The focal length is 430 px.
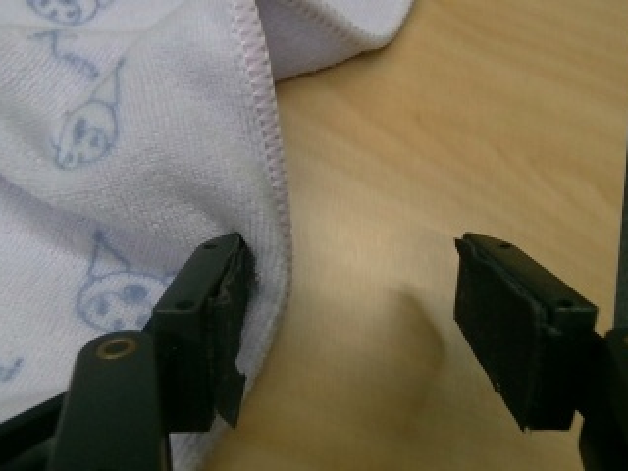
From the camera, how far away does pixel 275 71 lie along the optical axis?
0.135 m

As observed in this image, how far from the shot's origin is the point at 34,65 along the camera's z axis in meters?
0.105

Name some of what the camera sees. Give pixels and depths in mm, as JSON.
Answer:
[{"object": "towel", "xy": [48, 148], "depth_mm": 98}]

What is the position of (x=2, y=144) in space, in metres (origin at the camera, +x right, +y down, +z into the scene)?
(-0.071, -0.021, 0.096)

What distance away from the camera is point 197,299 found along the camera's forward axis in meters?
0.069

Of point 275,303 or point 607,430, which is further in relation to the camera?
point 275,303

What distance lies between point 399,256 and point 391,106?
0.051 m

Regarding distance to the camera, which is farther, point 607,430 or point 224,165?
point 224,165

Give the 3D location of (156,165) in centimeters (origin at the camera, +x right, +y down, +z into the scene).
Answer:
(-3.3, -1.5, 8.9)

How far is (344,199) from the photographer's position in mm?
127

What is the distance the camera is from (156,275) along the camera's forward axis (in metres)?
0.096

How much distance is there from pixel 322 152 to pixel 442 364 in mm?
70

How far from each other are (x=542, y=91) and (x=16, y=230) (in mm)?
169

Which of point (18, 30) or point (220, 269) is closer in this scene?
point (220, 269)

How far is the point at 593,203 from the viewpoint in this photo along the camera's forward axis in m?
0.138

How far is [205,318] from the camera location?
68 millimetres

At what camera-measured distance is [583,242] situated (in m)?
0.132
